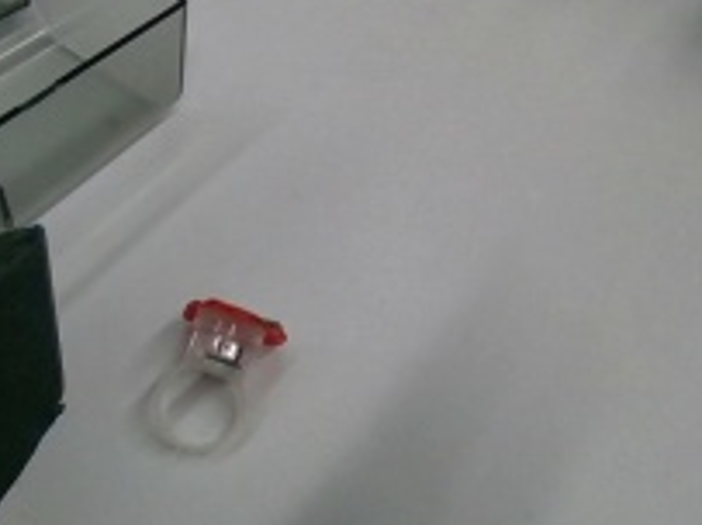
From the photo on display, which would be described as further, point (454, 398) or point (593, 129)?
point (593, 129)

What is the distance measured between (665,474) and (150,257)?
140 mm

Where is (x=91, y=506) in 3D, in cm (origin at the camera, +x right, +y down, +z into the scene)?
(-5.4, 5.1, 16.1)

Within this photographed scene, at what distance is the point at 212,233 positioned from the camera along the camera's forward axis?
0.203m

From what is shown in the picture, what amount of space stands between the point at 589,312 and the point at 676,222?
51 mm

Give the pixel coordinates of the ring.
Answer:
(212, 371)

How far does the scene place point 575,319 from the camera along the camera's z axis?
208 millimetres

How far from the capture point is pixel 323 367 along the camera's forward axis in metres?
0.187

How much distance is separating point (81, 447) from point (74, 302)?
0.120 feet

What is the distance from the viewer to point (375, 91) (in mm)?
243

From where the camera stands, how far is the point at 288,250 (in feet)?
0.669

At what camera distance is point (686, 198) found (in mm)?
242

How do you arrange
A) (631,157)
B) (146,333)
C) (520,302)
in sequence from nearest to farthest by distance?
(146,333)
(520,302)
(631,157)

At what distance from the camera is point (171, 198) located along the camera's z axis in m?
0.206

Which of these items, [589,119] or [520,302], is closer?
[520,302]

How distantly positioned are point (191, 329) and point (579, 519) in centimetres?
9.9

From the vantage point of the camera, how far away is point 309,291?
0.198 m

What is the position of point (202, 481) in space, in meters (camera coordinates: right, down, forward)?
(-0.032, 0.048, 0.168)
